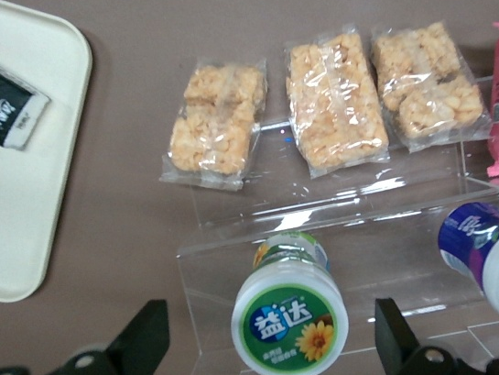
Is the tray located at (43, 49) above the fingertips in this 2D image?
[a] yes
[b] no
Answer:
[a] yes
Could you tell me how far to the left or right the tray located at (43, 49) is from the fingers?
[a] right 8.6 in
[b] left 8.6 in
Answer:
[b] left 8.6 in
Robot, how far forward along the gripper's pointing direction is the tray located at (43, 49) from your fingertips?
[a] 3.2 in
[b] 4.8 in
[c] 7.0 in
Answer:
[c] 7.0 in
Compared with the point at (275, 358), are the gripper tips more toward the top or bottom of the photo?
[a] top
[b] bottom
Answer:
[a] top
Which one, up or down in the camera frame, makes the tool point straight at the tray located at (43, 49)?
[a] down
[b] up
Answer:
[b] up
